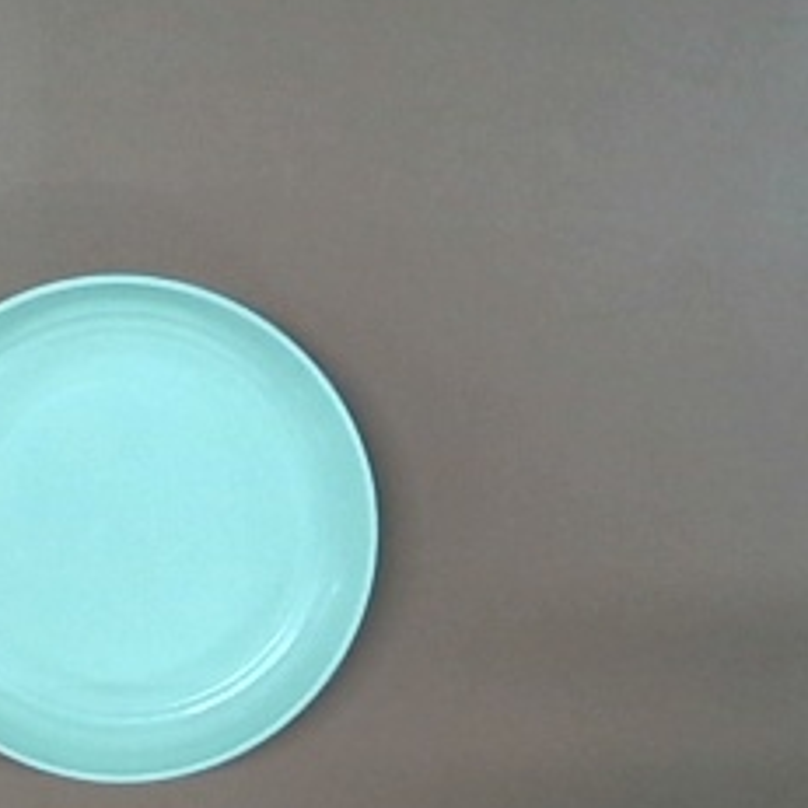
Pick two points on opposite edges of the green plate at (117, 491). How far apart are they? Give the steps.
Actual size ~ 20.0 cm
Opposite edges: (120, 278), (120, 781)
Size in the image = 781 - 278 = 503 px
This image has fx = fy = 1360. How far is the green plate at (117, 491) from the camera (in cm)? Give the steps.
Distance from the camera = focal length * actual size / size in the image = 1360 * 20.0 / 503 = 54.1 cm
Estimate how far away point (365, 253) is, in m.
0.528
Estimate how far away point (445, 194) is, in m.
0.524
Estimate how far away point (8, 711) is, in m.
0.549
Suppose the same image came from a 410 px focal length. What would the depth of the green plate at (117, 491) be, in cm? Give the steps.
Distance from the camera = focal length * actual size / size in the image = 410 * 20.0 / 503 = 16.3 cm
